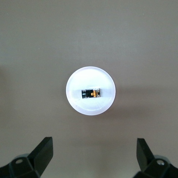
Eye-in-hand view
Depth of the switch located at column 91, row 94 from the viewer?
20.4 inches
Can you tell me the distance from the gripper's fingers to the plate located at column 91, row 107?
15.7 inches
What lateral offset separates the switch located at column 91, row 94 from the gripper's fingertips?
1.4 inches to the left
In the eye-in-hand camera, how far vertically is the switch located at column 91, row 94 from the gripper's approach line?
0.1 inches up
